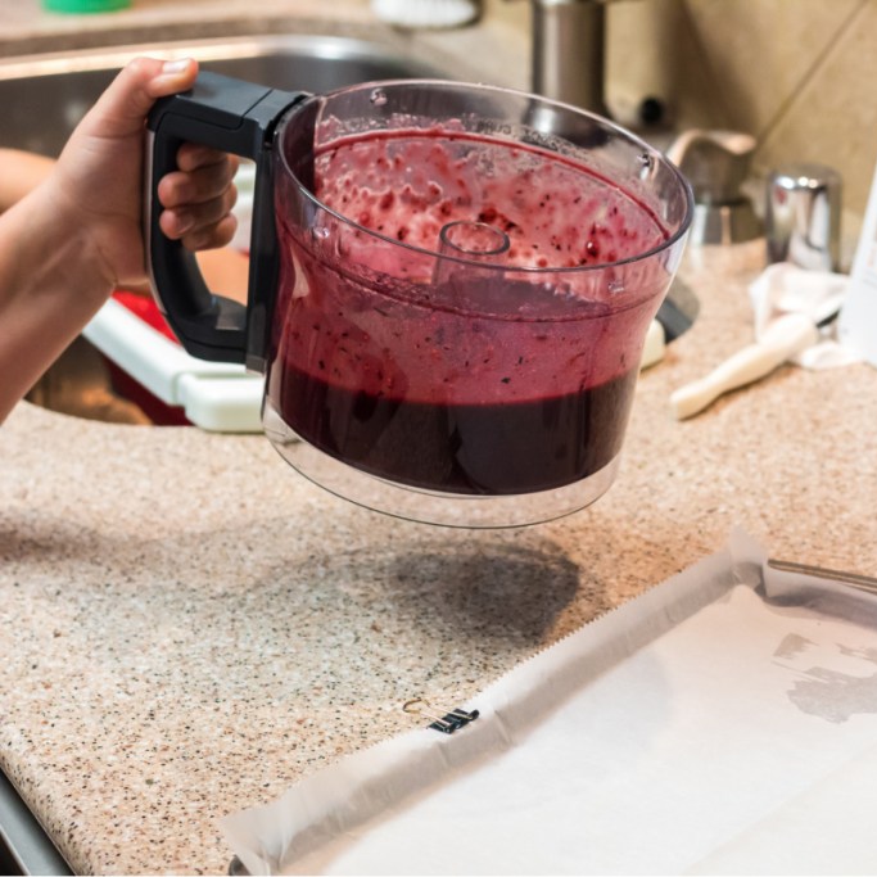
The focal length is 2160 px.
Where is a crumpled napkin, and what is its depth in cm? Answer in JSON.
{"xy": [804, 302], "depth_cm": 135.6}
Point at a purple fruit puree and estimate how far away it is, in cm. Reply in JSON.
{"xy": [461, 324], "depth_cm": 94.8}
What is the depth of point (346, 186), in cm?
105.9
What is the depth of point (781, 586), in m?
1.071
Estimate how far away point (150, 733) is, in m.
0.980
